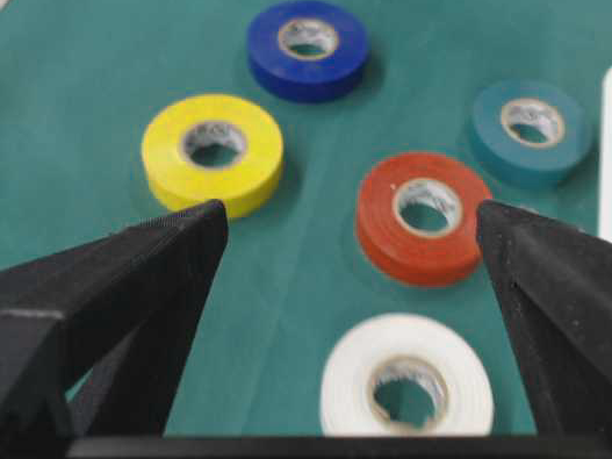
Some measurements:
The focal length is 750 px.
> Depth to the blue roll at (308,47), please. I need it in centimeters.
roughly 46.7 cm
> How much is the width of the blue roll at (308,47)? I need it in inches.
roughly 2.8 in
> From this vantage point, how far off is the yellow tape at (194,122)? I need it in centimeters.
roughly 40.2 cm
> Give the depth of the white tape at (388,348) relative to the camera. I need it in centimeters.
roughly 33.2 cm
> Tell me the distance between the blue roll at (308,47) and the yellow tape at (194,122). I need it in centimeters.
roughly 10.1 cm
